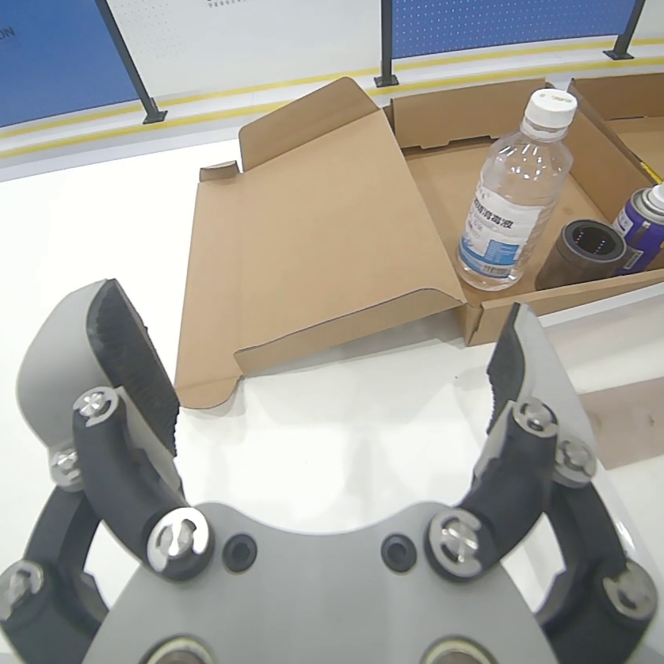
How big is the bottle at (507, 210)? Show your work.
Physical size ≈ 18.1 cm
Opposite edges: (475, 286), (559, 90)
Size in the image = √((559 - 475)² + (286 - 90)²) = 213 px
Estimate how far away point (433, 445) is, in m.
0.301
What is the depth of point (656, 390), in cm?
29.8
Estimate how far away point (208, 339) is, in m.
0.375
